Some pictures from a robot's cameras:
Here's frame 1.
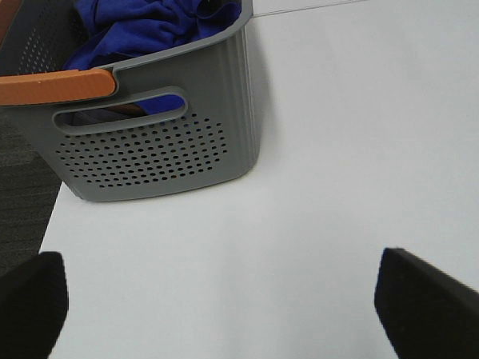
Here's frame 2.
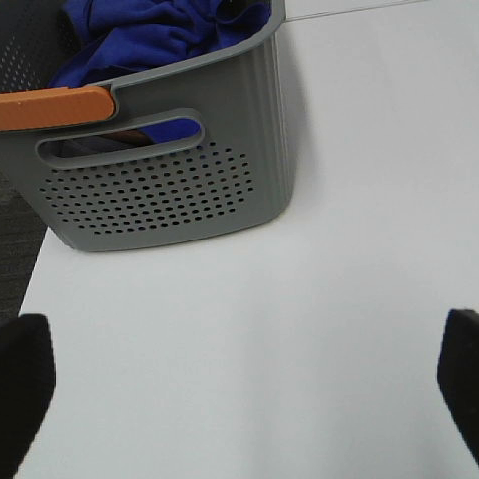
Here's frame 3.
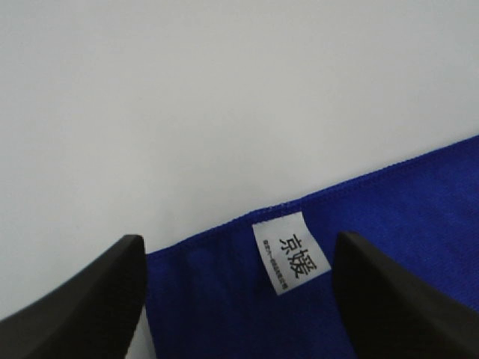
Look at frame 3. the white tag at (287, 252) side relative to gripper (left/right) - right
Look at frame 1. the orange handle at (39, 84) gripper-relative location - left: 14.0 cm, up: 2.8 cm, forward: 21.9 cm
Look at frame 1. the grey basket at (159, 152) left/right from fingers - left: 5.9 cm
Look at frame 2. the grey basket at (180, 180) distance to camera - 39.4 cm
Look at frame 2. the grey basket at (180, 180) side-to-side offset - left: 4.9 cm
